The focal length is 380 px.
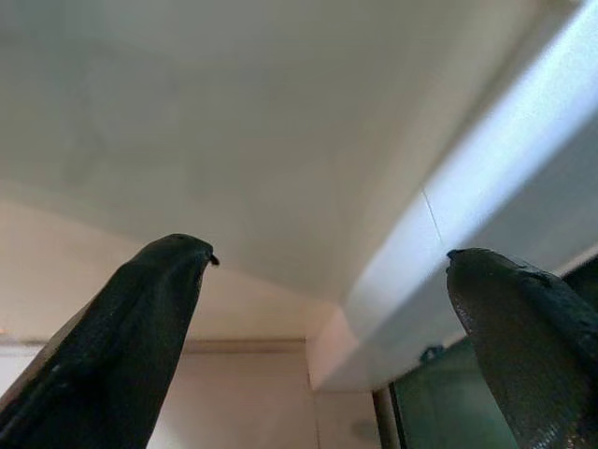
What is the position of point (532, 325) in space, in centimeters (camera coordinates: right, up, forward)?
(4.2, -1.9, 6.9)

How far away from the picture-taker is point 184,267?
0.288ft

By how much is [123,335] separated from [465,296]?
78 millimetres

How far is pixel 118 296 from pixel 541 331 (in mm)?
75

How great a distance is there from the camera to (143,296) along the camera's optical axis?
69 mm

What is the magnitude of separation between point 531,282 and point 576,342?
1.5cm

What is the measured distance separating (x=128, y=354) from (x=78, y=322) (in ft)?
0.034

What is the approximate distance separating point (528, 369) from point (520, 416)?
0.011 meters

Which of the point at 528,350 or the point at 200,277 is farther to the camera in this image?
the point at 200,277

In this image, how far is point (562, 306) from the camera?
0.219 feet

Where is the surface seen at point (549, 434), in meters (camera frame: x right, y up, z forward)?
(0.045, -0.039, 0.068)

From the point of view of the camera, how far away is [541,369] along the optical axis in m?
0.067

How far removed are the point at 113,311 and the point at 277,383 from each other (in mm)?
855

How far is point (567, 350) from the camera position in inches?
2.41

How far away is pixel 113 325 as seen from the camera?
6.2 cm

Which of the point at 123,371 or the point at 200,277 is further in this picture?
the point at 200,277

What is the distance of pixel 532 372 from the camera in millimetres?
70

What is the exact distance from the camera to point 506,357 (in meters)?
0.077

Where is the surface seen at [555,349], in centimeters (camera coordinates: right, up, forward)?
(4.3, -2.2, 6.4)

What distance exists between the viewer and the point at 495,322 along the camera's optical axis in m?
0.081
